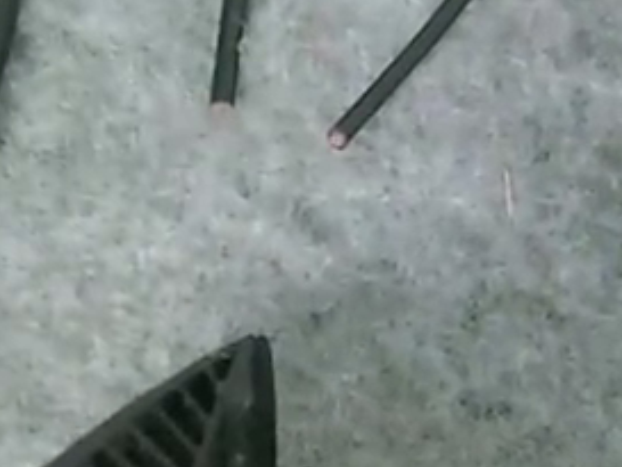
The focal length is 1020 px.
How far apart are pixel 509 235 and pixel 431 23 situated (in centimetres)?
3.6

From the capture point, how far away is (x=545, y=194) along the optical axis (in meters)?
0.165

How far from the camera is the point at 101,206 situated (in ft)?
0.499

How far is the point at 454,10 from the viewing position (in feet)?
0.536

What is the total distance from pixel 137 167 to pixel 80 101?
13mm

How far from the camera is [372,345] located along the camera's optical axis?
0.513 feet

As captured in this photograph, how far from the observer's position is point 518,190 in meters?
0.164

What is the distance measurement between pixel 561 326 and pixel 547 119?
34 millimetres

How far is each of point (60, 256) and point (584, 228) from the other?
82 mm

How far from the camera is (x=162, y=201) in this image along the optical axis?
0.504 feet

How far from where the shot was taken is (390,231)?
15.9 cm

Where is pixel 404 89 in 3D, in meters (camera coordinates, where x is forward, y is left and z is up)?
(0.163, -0.015, 0.023)

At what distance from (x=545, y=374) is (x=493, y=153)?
3.6 centimetres

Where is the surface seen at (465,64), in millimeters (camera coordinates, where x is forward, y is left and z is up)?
(166, -25, 27)

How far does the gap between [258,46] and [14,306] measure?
5.3cm

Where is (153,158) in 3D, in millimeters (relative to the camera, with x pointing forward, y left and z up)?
(154, 23, 11)

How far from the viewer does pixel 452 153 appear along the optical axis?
16.3cm

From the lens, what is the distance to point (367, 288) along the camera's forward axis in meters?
0.157

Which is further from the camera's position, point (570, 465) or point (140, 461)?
point (570, 465)

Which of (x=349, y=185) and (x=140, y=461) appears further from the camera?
(x=349, y=185)
